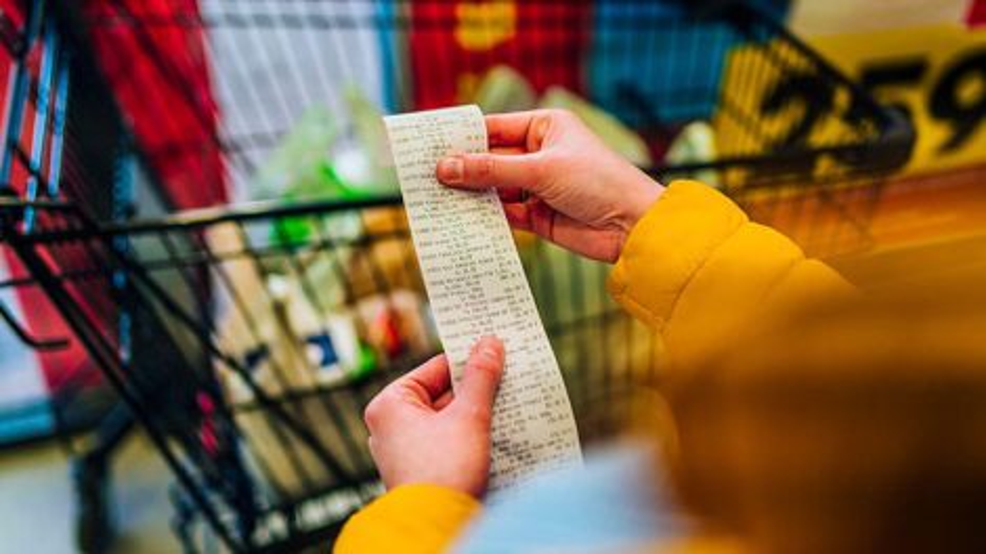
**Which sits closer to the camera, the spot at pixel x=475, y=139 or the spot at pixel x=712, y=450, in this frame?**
The spot at pixel x=712, y=450

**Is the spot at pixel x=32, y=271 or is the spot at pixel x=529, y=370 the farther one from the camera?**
The spot at pixel x=32, y=271

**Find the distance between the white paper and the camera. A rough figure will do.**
Around 27 inches

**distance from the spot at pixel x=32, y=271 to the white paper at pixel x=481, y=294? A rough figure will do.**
Around 15 inches

